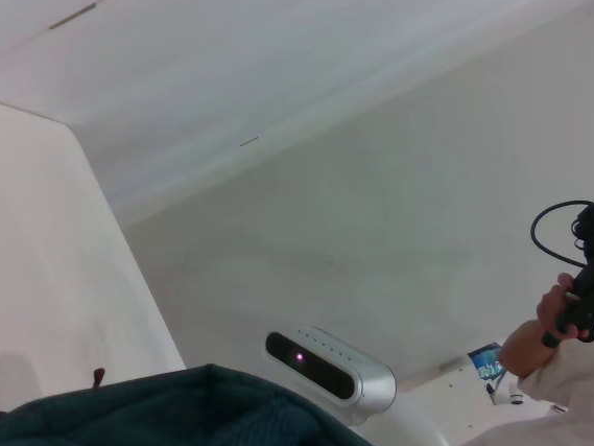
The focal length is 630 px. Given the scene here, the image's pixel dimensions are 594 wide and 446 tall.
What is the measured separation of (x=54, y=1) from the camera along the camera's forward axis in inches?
19.54

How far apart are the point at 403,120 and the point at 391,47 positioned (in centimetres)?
51.2

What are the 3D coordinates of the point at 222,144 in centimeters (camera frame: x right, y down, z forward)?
(-14.2, -15.0, 121.4)

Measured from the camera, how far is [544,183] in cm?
154.4

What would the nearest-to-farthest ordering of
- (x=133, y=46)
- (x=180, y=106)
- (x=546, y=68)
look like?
(x=133, y=46)
(x=180, y=106)
(x=546, y=68)

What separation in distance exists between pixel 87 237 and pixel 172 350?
177 mm

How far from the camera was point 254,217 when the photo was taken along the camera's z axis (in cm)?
160.6

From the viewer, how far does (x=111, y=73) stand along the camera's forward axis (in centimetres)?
67.3

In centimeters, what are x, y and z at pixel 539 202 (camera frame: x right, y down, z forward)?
(58.4, -5.0, 155.0)

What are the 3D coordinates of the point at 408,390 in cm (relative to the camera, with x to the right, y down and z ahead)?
(28.7, 43.0, 163.6)

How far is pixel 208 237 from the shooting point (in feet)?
5.304

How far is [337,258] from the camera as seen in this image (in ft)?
5.264

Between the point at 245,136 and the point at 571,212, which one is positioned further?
the point at 571,212

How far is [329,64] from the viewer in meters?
0.988

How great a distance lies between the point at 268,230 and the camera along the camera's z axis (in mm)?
1607

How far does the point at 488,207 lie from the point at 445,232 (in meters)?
0.118

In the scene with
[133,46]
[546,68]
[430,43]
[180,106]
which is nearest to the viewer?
[133,46]

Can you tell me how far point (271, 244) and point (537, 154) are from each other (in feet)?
2.225

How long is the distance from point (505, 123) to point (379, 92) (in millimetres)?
346

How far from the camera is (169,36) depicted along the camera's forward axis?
2.101 ft

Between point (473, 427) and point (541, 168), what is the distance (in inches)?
26.93

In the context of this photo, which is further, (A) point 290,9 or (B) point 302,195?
(B) point 302,195

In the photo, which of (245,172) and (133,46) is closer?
(133,46)
